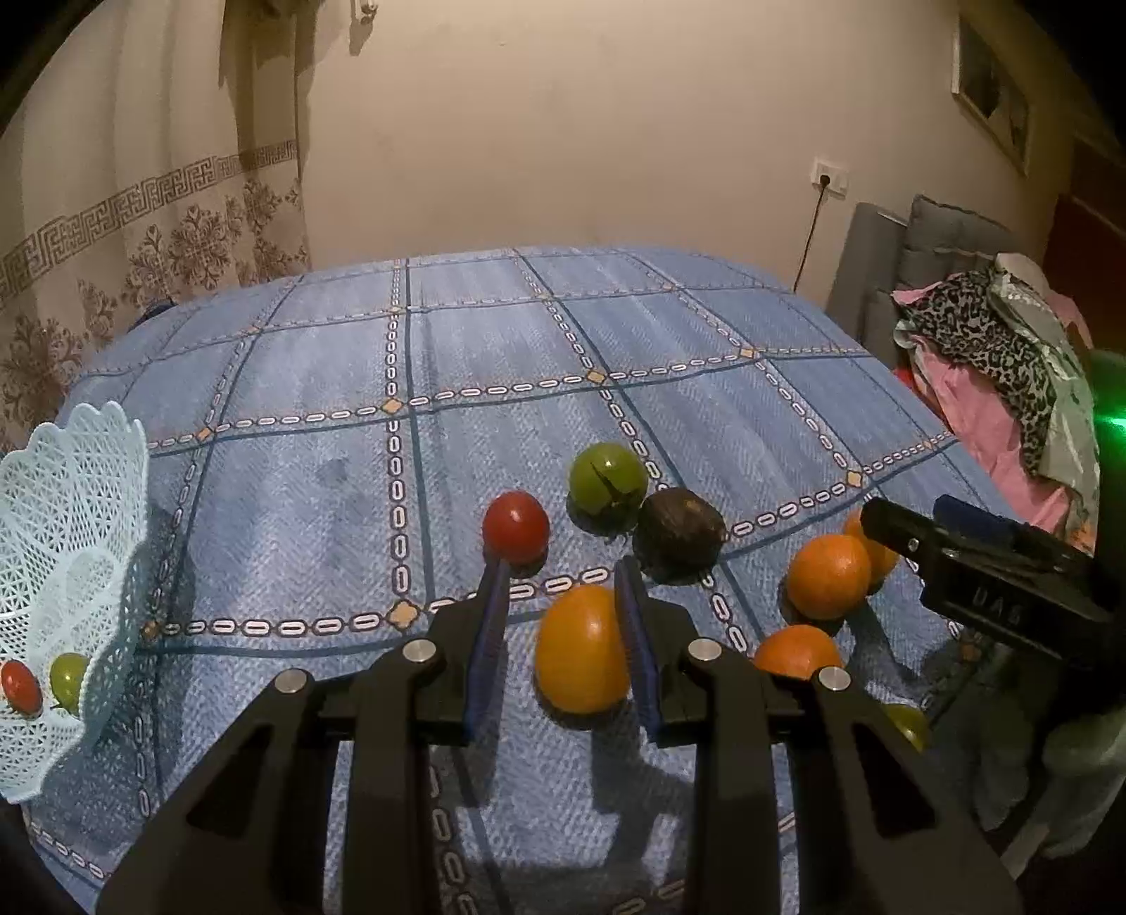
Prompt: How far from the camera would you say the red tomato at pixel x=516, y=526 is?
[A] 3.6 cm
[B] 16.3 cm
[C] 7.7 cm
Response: [B] 16.3 cm

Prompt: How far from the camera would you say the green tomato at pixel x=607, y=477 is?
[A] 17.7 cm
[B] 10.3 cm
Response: [A] 17.7 cm

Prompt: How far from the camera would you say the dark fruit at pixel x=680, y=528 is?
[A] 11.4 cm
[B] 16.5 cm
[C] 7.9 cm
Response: [B] 16.5 cm

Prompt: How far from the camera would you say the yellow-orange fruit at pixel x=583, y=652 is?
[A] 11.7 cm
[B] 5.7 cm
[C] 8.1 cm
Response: [A] 11.7 cm

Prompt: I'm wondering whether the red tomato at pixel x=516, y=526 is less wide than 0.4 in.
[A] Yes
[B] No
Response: [B] No

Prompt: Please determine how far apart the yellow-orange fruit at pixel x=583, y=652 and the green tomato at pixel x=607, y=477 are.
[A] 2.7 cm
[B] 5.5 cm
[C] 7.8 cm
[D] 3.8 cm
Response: [C] 7.8 cm

